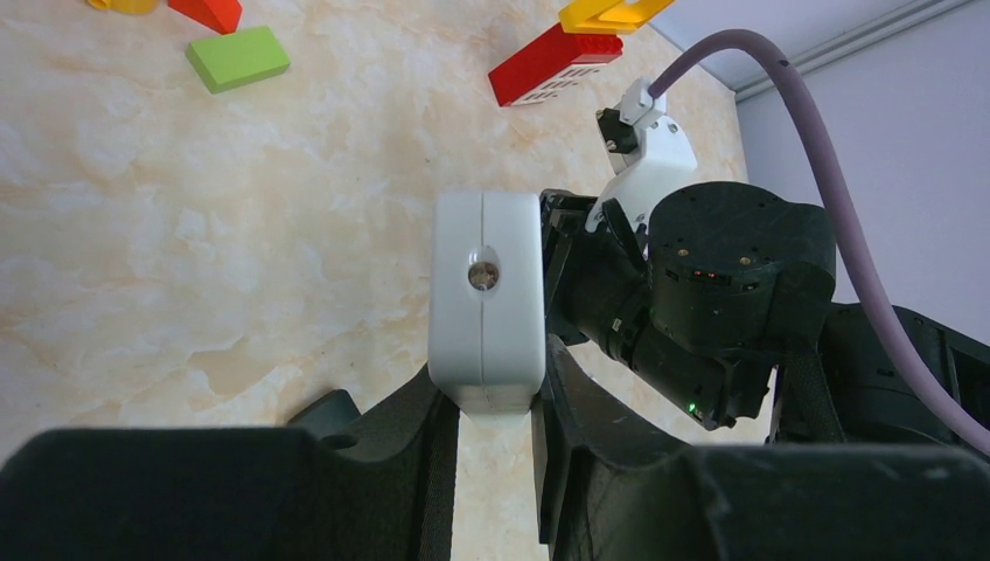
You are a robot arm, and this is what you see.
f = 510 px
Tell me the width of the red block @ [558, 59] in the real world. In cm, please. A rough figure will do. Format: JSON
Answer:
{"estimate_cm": 5}
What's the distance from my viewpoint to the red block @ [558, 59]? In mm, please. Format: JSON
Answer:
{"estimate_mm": 404}
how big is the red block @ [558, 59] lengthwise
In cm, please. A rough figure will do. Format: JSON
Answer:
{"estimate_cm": 10}
